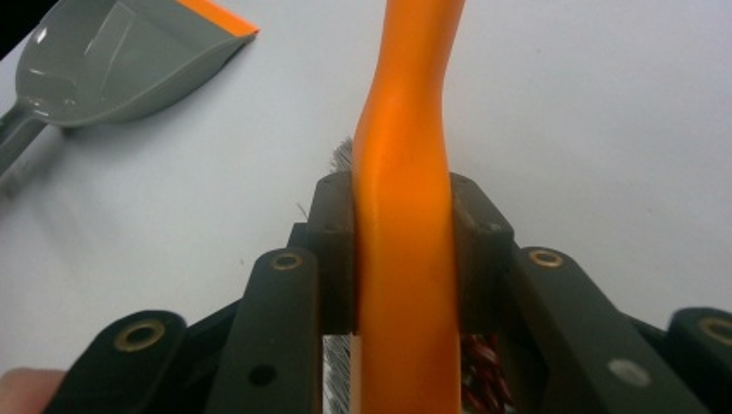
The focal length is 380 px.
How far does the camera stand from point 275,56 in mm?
264

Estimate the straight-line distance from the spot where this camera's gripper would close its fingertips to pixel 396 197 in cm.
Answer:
3.8

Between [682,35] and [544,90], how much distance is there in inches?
2.75

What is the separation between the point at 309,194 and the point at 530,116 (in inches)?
5.01

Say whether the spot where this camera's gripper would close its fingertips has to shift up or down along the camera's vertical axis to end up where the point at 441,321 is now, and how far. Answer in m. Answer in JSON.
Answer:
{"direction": "down", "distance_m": 0.018}

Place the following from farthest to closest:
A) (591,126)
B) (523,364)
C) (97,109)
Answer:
1. (97,109)
2. (591,126)
3. (523,364)

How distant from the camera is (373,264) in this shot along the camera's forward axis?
0.08 m

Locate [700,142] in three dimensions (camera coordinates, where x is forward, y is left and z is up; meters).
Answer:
(0.169, -0.152, 0.029)

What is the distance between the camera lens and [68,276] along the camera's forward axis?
0.25m

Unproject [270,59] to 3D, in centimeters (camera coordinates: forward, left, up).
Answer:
(26.4, 6.7, 10.4)

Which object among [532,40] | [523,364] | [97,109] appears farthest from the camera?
[97,109]

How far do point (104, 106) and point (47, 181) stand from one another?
0.07 m

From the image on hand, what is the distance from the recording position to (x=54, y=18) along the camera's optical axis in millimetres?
317

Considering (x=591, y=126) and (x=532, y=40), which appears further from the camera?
(x=532, y=40)

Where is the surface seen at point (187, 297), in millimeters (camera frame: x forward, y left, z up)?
(218, 104, -53)

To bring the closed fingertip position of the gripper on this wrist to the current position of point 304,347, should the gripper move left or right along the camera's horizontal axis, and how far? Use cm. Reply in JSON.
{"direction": "left", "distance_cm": 1.7}

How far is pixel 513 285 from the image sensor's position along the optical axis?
0.07 metres

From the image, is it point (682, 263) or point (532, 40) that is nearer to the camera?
point (682, 263)

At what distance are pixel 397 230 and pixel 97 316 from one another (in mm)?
241

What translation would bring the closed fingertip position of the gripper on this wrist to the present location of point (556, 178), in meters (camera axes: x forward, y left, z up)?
(0.069, -0.084, 0.020)

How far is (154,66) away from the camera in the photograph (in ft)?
0.96

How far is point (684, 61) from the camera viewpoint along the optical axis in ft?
0.60

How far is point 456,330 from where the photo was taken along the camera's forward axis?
8.0 centimetres

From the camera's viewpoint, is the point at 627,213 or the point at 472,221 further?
the point at 627,213

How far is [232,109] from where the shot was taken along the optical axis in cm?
25.8

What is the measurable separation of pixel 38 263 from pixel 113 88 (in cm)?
14.2

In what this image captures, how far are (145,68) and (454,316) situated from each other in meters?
0.32
